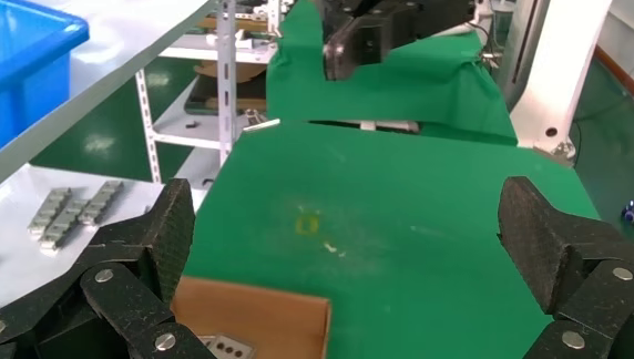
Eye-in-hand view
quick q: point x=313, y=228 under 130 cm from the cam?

yes

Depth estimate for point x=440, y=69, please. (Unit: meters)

The camera is 1.343 m from point x=440, y=69.

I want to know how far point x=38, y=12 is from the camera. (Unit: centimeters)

It's about 37.0 cm away.

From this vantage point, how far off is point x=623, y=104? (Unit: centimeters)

Around 304.7 cm.

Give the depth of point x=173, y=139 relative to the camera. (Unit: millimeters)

I'd say 1705 mm.

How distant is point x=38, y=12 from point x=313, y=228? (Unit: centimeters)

Straight line: 43.3 cm.

